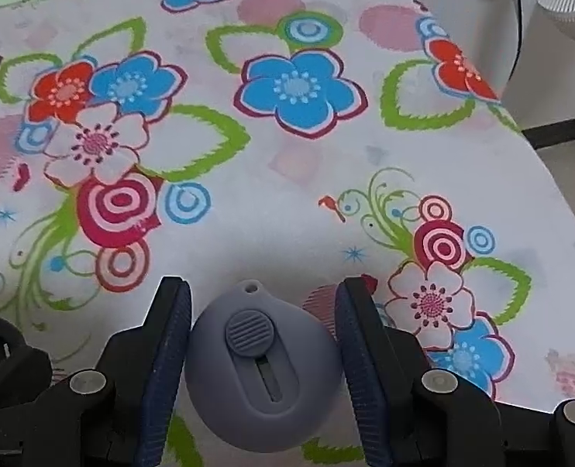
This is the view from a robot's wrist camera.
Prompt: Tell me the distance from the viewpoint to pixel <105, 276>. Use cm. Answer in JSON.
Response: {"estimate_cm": 22.5}

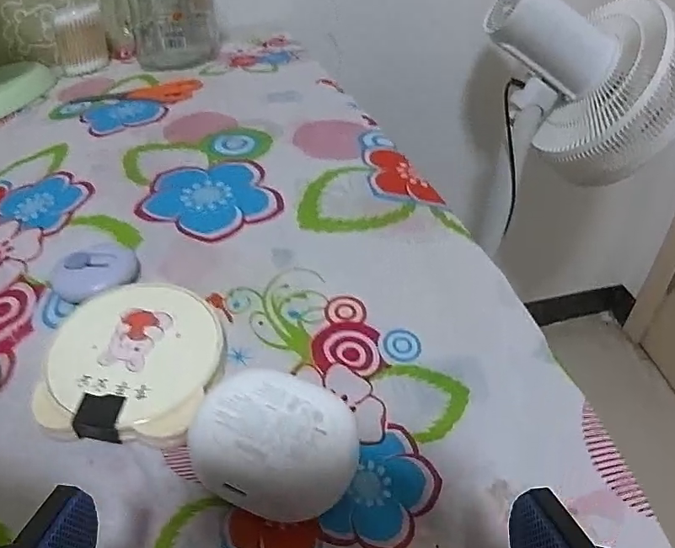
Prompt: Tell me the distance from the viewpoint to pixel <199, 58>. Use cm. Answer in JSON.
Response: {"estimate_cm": 48.1}

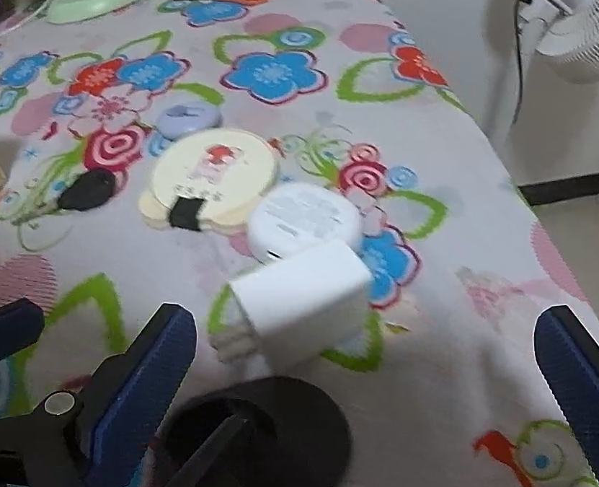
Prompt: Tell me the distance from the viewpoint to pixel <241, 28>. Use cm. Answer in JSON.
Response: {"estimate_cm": 38.6}

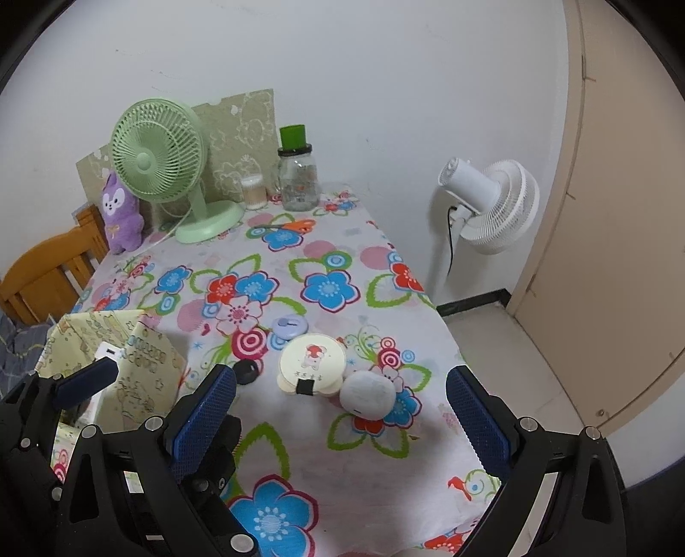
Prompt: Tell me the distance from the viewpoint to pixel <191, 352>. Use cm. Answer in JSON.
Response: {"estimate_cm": 29.8}

